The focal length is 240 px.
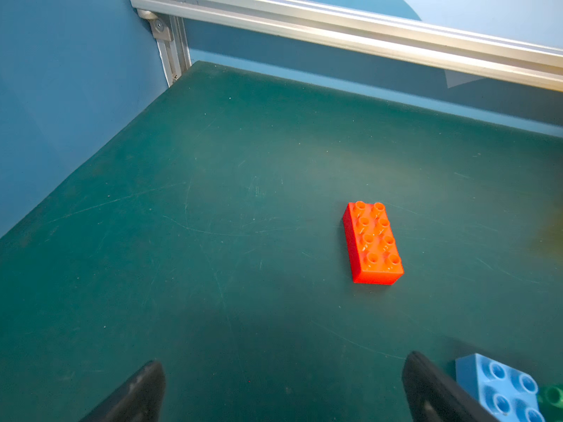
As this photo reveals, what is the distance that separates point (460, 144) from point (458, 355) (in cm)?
26.2

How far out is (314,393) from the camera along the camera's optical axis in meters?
0.135

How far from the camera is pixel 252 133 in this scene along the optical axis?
0.961 feet

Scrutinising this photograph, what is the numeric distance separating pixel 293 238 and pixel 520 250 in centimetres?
21.2

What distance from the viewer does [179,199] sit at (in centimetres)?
21.8

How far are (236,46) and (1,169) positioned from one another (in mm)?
304

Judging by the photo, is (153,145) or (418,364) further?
(153,145)

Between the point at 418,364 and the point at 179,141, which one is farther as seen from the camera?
the point at 179,141

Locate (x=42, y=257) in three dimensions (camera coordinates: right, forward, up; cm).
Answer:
(-17.9, 17.3, -3.2)

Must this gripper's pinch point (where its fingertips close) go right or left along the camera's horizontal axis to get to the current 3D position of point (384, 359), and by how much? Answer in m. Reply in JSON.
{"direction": "right", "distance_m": 0.070}

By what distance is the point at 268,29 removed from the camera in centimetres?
30.3

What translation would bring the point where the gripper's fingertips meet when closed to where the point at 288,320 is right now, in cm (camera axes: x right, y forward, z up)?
(0.7, 7.1, -1.3)

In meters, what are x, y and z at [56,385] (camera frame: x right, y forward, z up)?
(-0.129, 0.126, -0.093)

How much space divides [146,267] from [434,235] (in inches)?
9.77

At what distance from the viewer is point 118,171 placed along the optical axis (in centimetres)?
23.5

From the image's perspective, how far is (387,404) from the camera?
0.135 meters

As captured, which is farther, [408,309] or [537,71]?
[537,71]

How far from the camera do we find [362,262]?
172mm

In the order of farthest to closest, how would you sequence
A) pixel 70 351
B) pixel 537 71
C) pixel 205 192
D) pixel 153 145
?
1. pixel 537 71
2. pixel 153 145
3. pixel 205 192
4. pixel 70 351

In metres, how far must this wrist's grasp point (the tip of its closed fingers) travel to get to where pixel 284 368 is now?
0.062

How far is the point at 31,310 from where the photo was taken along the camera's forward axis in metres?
0.149

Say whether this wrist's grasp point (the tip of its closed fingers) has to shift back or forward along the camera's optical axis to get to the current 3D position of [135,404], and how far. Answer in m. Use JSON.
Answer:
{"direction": "back", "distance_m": 0.021}

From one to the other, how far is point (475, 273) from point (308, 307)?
5.89 inches

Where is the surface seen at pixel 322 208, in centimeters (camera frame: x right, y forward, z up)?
(3.9, 22.7, 0.0)

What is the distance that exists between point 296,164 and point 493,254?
0.658 feet

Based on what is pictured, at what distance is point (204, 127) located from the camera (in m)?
0.291

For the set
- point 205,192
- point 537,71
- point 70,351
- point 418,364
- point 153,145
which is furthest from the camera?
point 537,71
